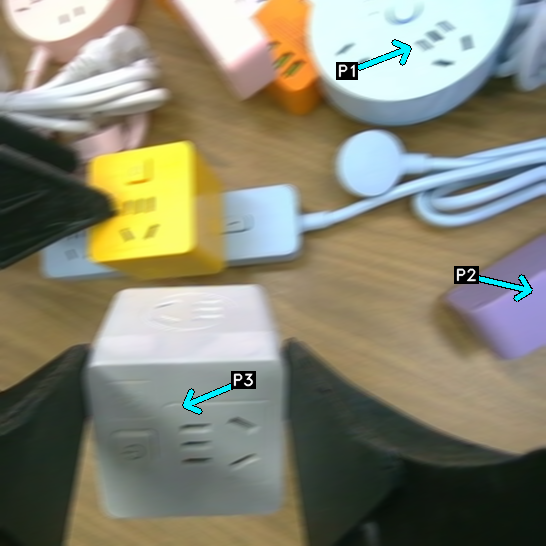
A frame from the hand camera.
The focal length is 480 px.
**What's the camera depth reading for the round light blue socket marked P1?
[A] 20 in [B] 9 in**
[B] 9 in

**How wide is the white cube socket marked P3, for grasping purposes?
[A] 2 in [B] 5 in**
[A] 2 in

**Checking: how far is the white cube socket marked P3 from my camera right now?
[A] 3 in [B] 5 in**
[B] 5 in

